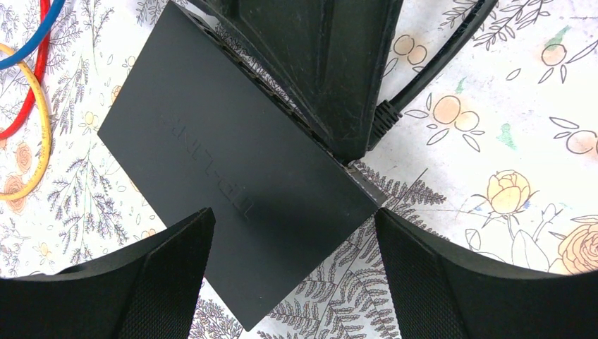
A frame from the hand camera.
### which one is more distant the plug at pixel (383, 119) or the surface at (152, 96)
the surface at (152, 96)

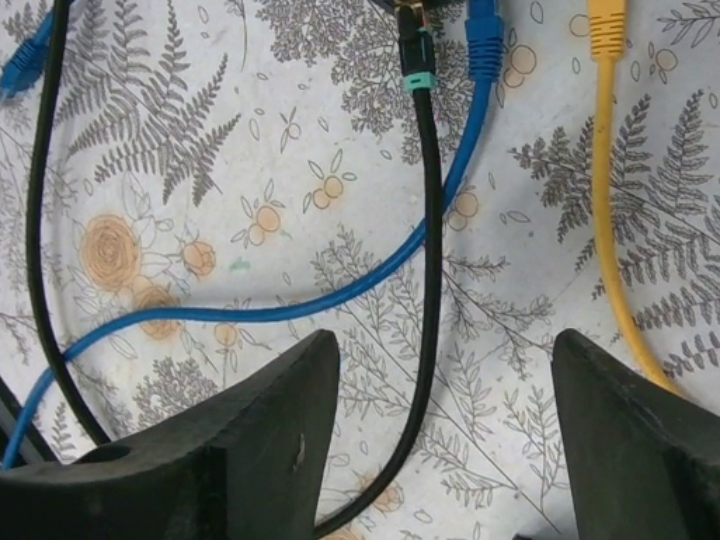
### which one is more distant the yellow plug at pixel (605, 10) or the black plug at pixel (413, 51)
the black plug

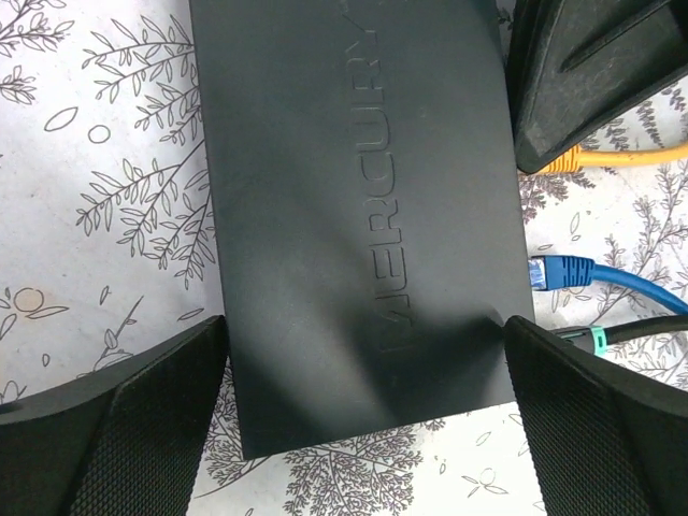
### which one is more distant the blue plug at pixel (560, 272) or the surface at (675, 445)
the blue plug at pixel (560, 272)

